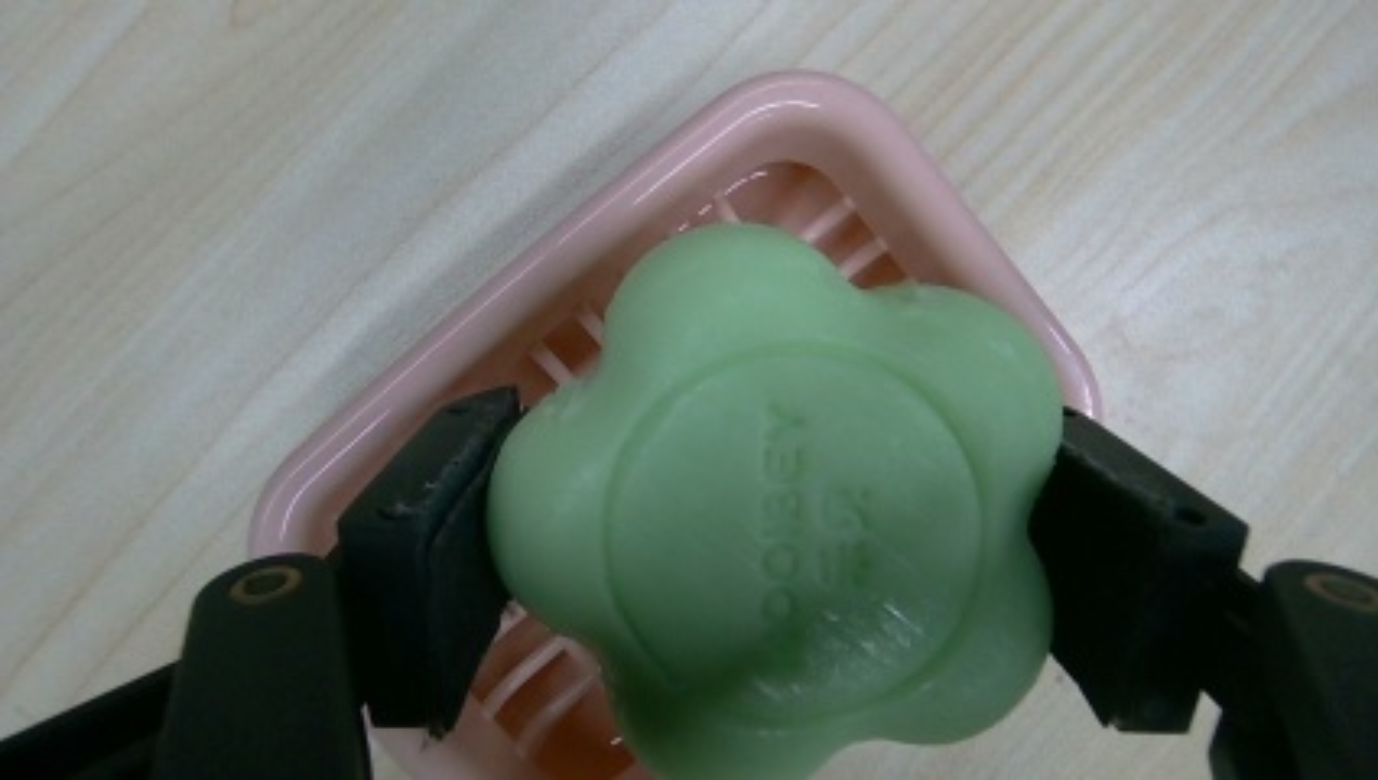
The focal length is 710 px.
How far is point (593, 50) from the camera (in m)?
0.135
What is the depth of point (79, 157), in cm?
13.0
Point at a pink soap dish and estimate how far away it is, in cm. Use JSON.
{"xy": [797, 157], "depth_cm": 11.7}
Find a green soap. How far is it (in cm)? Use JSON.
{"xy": [762, 495], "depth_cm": 6.8}
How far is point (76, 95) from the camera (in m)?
0.130
